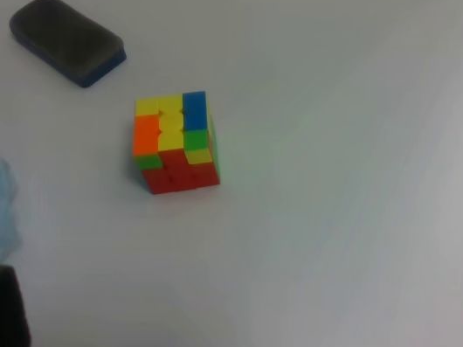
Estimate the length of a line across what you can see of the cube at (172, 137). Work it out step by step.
Physical span ≈ 7.6 cm
Opposite edges: (168, 95), (179, 190)
Apparent span = √((179 − 168)² + (190 − 95)²) = 96 px
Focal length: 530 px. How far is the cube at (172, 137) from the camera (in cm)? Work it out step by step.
Distance = focal length × physical span ÷ apparent span = 530 × 7.6 ÷ 96 = 42.0 cm
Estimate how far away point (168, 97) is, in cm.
42.2
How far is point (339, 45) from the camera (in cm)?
52.2
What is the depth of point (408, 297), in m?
0.38
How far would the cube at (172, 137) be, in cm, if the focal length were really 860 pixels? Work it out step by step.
Distance = focal length × physical span ÷ apparent span = 860 × 7.6 ÷ 96 = 68.1 cm
